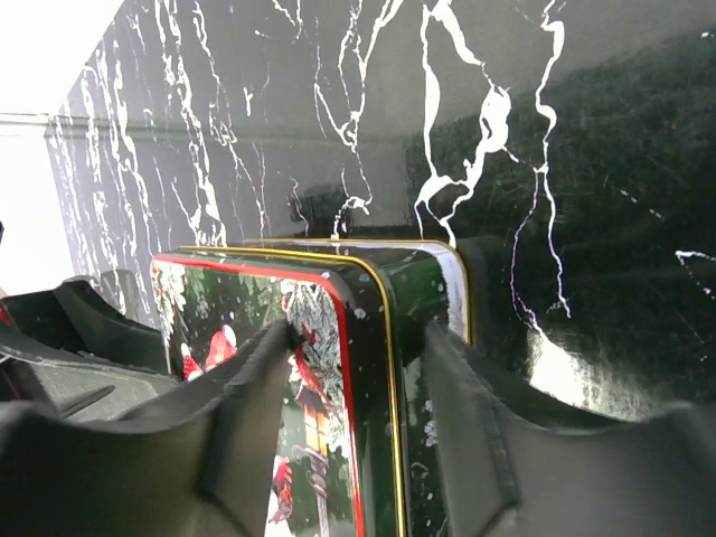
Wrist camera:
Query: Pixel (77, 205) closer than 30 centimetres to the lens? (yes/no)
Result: No
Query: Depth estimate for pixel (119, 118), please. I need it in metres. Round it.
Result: 0.41 metres
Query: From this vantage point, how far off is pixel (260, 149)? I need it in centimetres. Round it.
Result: 25 centimetres
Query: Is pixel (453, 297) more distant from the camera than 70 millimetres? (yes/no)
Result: Yes
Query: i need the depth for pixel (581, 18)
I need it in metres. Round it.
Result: 0.12 metres
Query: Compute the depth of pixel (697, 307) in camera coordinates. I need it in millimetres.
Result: 117 millimetres
